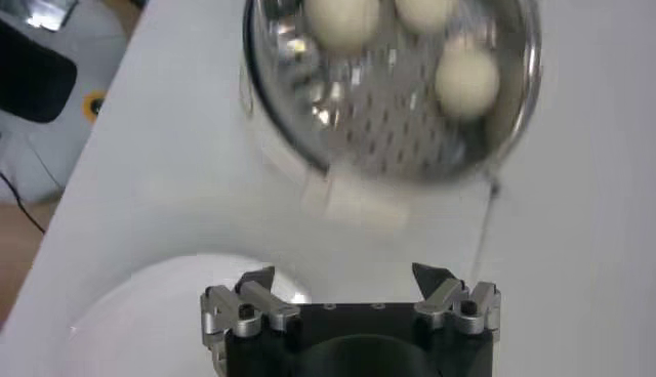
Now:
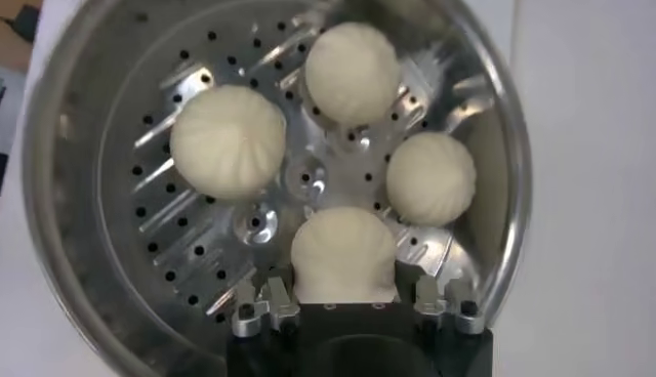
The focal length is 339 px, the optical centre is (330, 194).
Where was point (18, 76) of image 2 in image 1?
out of view
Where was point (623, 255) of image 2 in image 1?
[588, 223]
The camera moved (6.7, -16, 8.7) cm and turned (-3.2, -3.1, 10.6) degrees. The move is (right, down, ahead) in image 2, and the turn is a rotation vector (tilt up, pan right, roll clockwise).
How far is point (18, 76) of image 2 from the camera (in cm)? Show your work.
Same point in image 1: out of view, so can't triangulate
Estimated depth ≈ 79.3 cm
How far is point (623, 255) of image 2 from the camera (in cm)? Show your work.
Same point in image 1: (588, 223)
Lens distortion: small
With the camera's turn undone = (588, 223) rotated by (3.2, 3.1, -10.6) degrees = (618, 153)
Disparity in y = 153 - 255 = -102 px
Pixels from centre = 153 - 194 = -41 px
Depth = (focal length · move down - pixels from centre · move ahead) / disparity = (339 · (-16) - (-41) · 8.7) / (-102) = (-5424 - (-356.7)) / (-102) = -5067.3 / (-102) = 49.7 cm
